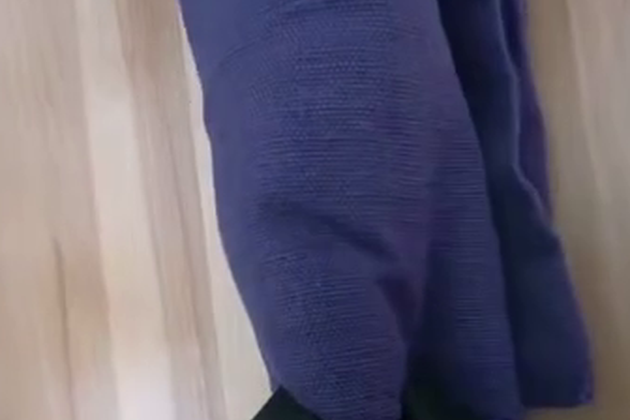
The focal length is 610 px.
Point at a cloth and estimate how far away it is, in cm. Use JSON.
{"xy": [374, 124], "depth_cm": 10.0}
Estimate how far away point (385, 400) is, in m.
0.09
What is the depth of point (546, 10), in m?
0.10
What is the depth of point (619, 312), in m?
0.09
